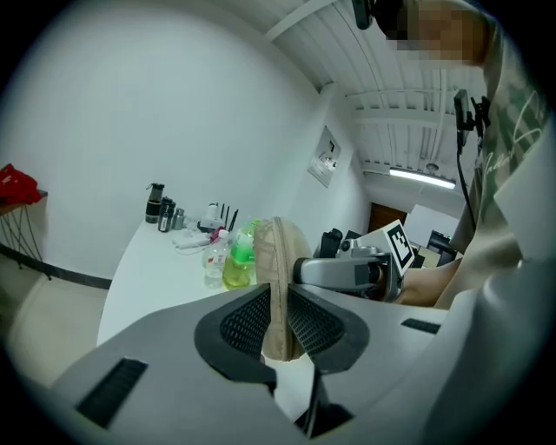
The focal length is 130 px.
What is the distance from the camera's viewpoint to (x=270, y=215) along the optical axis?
4.581 ft

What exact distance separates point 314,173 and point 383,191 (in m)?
2.917

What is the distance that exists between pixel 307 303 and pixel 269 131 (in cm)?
135.3

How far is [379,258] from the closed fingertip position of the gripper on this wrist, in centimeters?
10.4

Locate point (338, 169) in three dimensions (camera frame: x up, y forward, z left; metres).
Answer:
(0.708, 1.617, -0.817)

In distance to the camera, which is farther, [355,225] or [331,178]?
[355,225]

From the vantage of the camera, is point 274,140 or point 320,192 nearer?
point 274,140

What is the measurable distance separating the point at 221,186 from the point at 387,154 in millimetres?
3029

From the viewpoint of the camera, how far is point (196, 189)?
2.947ft

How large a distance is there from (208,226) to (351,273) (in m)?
0.941

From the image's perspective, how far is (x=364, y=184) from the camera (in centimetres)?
312.3

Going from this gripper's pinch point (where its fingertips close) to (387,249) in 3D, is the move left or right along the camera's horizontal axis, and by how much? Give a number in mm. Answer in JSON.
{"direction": "right", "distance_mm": 118}

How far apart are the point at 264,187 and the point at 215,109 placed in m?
0.798

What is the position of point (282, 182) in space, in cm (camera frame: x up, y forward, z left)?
(41.9, 136.7, -5.0)

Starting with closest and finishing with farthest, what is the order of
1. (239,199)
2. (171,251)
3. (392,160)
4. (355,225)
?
(171,251), (239,199), (392,160), (355,225)

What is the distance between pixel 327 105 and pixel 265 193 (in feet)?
4.169

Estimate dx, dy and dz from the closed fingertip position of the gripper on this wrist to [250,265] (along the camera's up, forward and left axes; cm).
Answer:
(-11.0, 35.3, 10.9)

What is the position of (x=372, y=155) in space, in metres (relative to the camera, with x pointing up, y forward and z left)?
(1.437, 2.311, -2.045)

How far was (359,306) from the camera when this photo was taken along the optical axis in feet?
0.210

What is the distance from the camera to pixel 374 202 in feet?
13.774

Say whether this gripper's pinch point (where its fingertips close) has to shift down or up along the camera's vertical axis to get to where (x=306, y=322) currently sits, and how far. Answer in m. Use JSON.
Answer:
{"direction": "down", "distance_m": 0.021}

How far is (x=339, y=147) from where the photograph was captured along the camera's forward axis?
1.490 metres

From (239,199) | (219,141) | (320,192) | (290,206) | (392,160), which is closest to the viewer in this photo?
(219,141)

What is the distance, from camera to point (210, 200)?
0.995 m

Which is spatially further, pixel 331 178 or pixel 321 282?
pixel 331 178

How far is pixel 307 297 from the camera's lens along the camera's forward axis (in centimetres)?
8.3

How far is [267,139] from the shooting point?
3.616 feet
